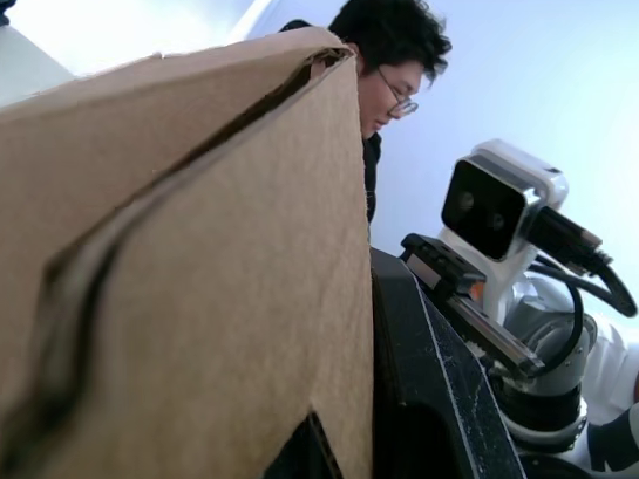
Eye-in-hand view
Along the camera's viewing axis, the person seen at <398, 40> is 875 mm out.
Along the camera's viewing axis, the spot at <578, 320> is 295 mm out.
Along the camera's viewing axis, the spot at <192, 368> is 47 mm out.
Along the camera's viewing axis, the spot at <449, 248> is 225 mm out.
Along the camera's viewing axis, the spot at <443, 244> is 229 mm out.
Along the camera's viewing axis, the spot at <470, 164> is 215 mm out.
